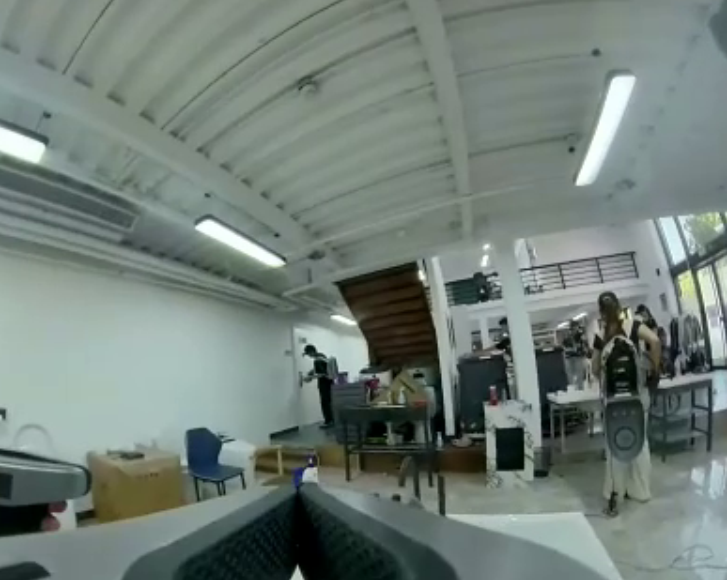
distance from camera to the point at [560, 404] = 2.54 m
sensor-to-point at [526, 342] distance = 2.92 m
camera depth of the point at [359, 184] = 2.56 m
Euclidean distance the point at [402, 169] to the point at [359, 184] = 0.40 m
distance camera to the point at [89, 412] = 1.62 m
